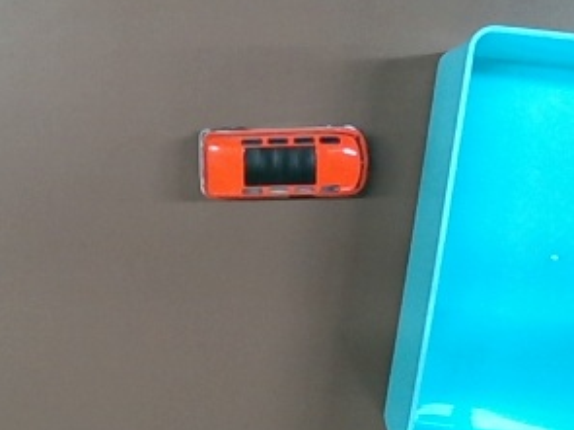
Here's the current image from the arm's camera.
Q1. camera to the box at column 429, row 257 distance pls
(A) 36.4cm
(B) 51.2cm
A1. (B) 51.2cm

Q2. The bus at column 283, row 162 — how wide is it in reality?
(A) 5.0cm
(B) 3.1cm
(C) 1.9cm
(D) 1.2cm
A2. (A) 5.0cm

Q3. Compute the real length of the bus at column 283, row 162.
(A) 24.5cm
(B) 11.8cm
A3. (B) 11.8cm

